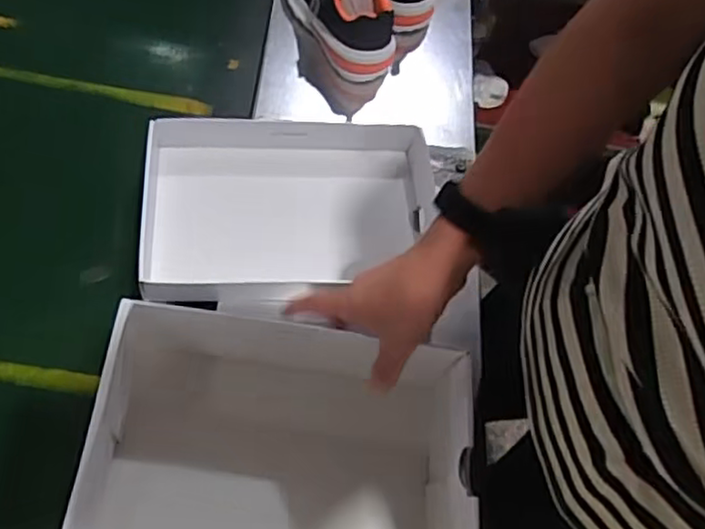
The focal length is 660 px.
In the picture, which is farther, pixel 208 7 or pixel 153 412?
pixel 208 7

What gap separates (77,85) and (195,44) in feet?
0.92

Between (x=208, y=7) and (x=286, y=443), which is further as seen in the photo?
(x=208, y=7)

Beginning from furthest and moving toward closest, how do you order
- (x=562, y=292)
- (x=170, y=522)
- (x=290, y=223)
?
(x=290, y=223) → (x=170, y=522) → (x=562, y=292)

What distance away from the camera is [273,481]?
597 millimetres

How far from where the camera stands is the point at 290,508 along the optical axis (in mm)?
591

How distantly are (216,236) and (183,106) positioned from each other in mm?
188

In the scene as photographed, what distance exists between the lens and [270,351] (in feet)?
2.11

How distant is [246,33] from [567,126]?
0.70 m

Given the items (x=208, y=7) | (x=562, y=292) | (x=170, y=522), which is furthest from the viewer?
(x=208, y=7)

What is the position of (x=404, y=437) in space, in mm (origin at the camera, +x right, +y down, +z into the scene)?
(46, 157, 635)

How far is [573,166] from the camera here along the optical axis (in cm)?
44.1

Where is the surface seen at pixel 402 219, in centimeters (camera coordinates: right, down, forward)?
(5.6, -5.2, 76.8)

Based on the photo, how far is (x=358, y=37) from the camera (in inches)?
29.76

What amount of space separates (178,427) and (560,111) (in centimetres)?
41.1

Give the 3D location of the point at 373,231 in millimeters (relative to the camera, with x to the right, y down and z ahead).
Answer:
(23, -39, 765)

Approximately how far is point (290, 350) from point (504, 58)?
0.89 meters

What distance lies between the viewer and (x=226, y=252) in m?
0.73

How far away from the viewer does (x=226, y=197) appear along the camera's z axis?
719 millimetres

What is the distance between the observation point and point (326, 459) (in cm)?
61.2

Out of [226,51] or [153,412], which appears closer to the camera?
[153,412]

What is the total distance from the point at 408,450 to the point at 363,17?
0.47 meters

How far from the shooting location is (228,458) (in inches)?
23.47
